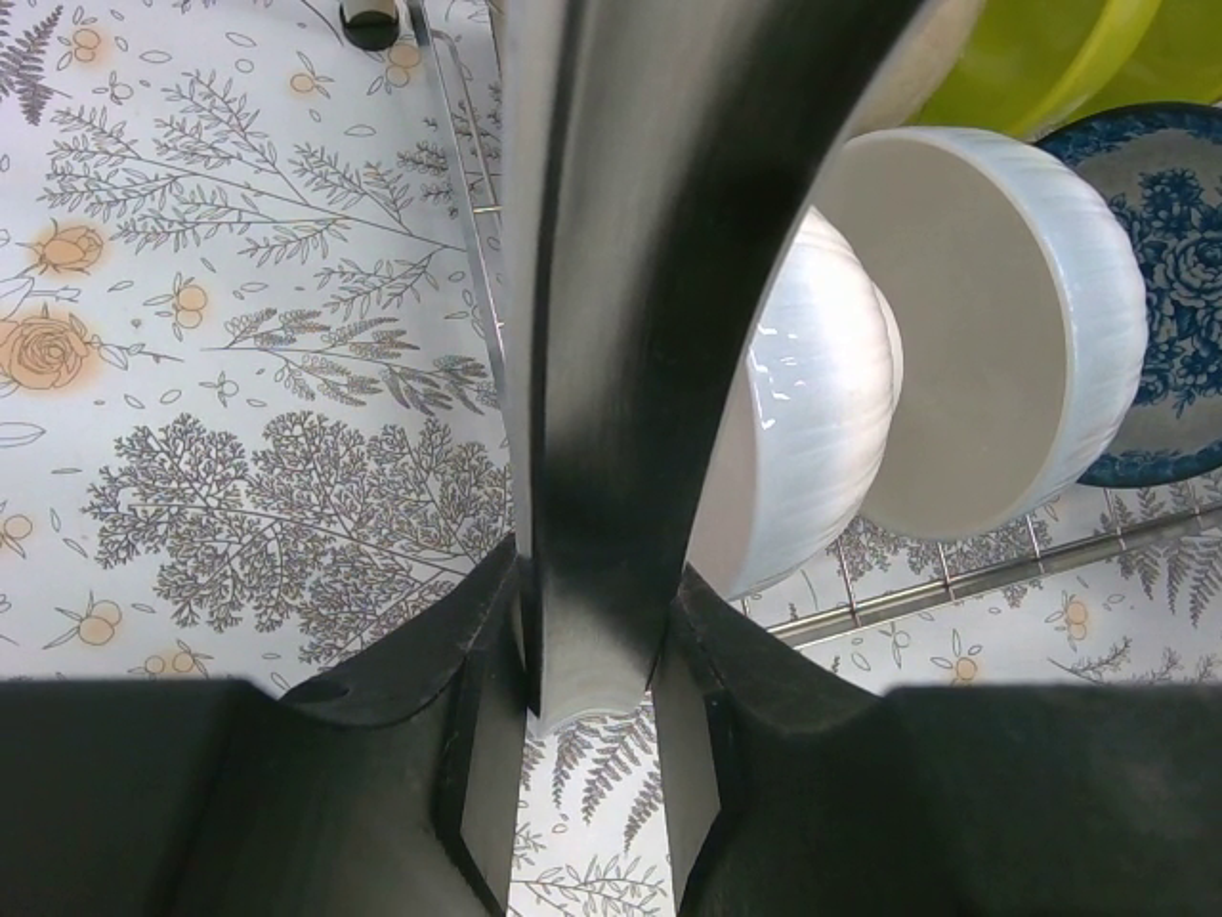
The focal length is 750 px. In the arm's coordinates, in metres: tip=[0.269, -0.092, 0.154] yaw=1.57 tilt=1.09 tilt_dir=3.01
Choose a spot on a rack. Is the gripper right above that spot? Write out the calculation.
Rack: pixel (472, 180)
Spot straight below the gripper: (589, 555)
Gap right in the image ≈ -0.018 m
Gap up in the image ≈ 0.159 m
Image right, in the arm's axes = (cos(yaw), sin(yaw)) = (cos(1.57), sin(1.57)) = (0.001, 1.000)
Image up, in the arm's axes = (-sin(yaw), cos(yaw)) = (-1.000, 0.001)
Move = gap right × image right + gap up × image up = -0.018 × (0.001, 1.000) + 0.159 × (-1.000, 0.001) = (-0.159, -0.018) m
Target = tip + move = (0.269, -0.092) + (-0.159, -0.018) = (0.110, -0.110) m
Length of the move = √((-0.159)² + (-0.018)²) = 0.160 m
Lined up (within 0.02 m)? 0.160 ≥ 0.02, so no
